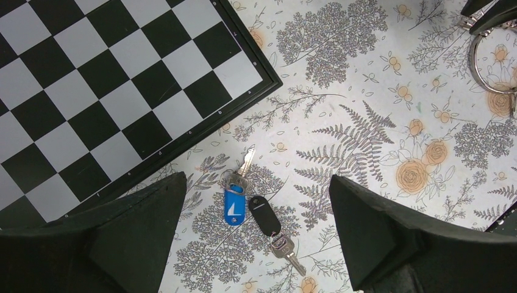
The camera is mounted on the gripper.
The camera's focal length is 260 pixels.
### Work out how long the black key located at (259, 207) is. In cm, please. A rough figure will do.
5

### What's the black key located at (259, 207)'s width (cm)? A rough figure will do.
2

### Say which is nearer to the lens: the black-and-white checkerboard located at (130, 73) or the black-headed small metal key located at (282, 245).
black-and-white checkerboard

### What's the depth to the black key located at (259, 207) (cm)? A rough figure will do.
28

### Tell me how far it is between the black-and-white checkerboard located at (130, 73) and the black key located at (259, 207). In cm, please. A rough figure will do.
19

